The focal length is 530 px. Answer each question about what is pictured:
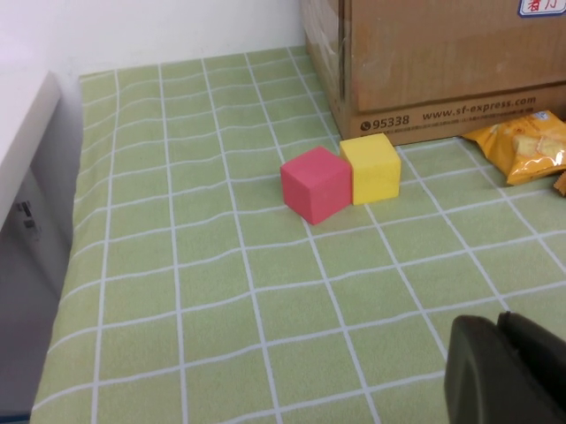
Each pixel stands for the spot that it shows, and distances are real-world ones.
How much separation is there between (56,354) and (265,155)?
0.234 meters

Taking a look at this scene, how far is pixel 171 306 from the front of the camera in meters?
0.348

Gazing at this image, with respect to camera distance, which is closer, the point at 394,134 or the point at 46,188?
the point at 394,134

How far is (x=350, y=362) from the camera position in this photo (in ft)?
1.001

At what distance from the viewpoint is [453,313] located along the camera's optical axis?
325 mm

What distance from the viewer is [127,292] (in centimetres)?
36.0

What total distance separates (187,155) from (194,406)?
249 millimetres

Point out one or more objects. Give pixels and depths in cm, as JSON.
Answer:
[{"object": "pink cube", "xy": [316, 183], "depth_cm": 37.5}, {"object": "yellow cube", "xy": [371, 167], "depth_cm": 38.7}]

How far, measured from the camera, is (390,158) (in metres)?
0.390

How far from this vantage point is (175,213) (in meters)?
0.418

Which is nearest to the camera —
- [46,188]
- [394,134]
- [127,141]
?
[394,134]

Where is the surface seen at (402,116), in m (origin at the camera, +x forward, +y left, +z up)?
(0.434, -0.100, 0.084)

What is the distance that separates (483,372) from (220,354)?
24.6 centimetres

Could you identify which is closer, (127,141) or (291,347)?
(291,347)

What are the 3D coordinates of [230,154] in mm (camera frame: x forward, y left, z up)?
(475, 44, 58)

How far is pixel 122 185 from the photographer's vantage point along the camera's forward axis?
45.4cm

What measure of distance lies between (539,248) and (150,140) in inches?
13.43

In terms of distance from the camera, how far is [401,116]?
0.433 m
